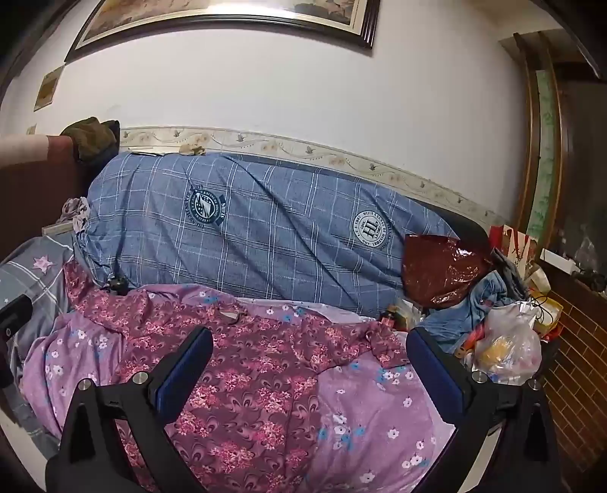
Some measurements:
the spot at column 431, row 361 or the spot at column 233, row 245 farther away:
spot at column 233, row 245
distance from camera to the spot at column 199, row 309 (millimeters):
591
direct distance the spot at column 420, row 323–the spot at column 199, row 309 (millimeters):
652
